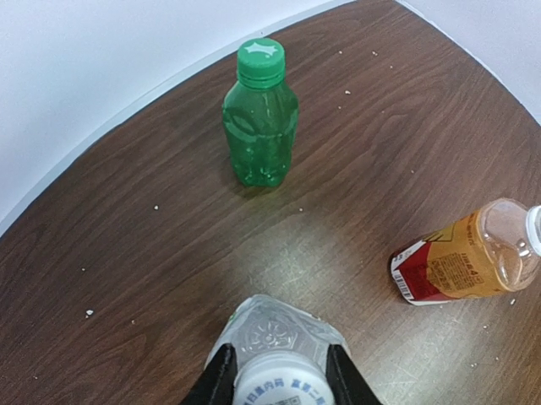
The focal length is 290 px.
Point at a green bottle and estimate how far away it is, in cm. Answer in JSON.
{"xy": [259, 111], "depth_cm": 18.9}
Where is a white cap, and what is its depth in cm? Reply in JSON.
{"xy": [276, 375], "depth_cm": 7.1}
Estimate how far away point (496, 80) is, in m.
0.40
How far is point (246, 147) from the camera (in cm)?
21.9
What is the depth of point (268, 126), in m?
0.20
